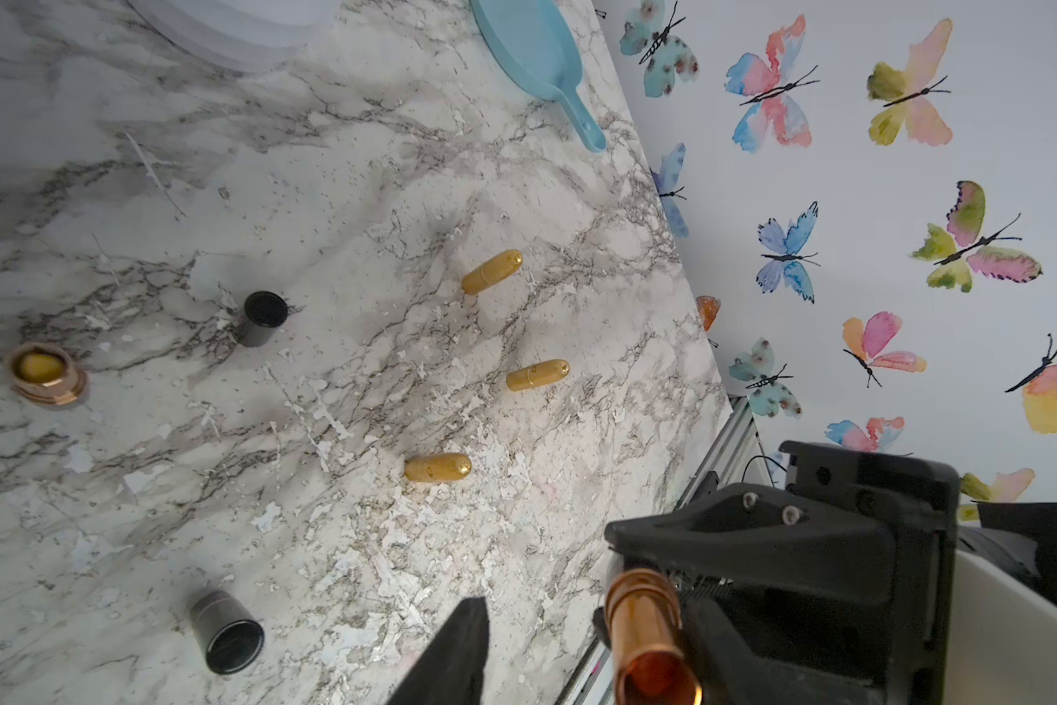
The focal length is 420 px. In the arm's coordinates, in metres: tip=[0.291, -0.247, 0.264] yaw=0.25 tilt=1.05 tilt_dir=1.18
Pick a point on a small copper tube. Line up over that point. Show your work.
Small copper tube: pixel (658, 688)
Spot straight below the gripper: (293, 553)
Error right in the picture ≈ 0.014 m
Error up in the picture ≈ -0.015 m
Picture right, in the arm's axes = (cos(yaw), sin(yaw)) = (cos(0.25), sin(0.25)) = (0.969, 0.247)
Picture up, in the arm's axes = (-sin(yaw), cos(yaw)) = (-0.247, 0.969)
Move = error right · picture right + error up · picture up = 0.014 · (0.969, 0.247) + (-0.015) · (-0.247, 0.969) = (0.017, -0.011) m
New position = tip + move = (0.291, -0.247) + (0.017, -0.011) = (0.308, -0.258) m
Length of the move = √(0.017² + (-0.011)²) = 0.02025 m
Lined up before the move (within 0.02 m)? 0.02025 ≥ 0.02, so no
